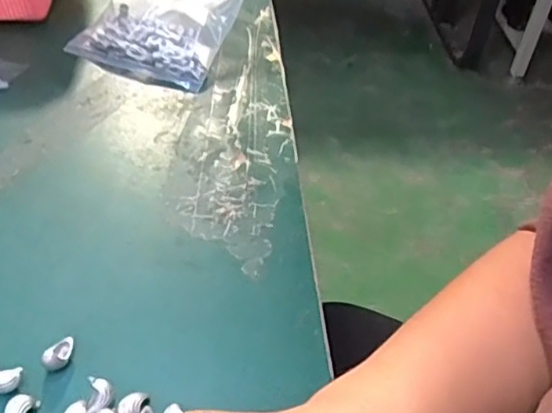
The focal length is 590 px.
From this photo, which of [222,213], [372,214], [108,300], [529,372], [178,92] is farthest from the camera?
[372,214]

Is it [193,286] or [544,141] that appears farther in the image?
[544,141]

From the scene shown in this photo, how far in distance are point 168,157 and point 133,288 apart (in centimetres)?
12.7

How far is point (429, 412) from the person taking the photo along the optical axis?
0.778 ft

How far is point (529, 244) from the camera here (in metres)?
0.326

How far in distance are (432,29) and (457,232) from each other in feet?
2.969

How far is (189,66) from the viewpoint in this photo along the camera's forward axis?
540mm

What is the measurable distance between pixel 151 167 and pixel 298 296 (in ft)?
0.532

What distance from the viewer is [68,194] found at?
17.11 inches

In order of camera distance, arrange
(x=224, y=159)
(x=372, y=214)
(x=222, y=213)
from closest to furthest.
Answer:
1. (x=222, y=213)
2. (x=224, y=159)
3. (x=372, y=214)

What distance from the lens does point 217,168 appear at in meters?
0.462

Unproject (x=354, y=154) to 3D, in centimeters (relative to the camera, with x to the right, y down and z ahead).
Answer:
(21.8, -14.3, 162.2)

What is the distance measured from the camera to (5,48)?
1.870 feet

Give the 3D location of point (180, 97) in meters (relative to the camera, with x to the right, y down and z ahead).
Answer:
(-0.083, -0.096, 0.525)

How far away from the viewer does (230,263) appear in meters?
0.395

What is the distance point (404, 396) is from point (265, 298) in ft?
0.488

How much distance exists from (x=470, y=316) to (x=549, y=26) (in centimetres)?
220.7

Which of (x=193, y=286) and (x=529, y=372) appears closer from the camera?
(x=529, y=372)

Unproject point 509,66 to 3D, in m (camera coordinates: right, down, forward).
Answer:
(0.829, -0.499, 2.052)

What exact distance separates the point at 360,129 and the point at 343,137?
6.5cm

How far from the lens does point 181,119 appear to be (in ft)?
1.652

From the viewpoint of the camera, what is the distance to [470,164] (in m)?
1.627

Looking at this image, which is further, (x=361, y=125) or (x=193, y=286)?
(x=361, y=125)
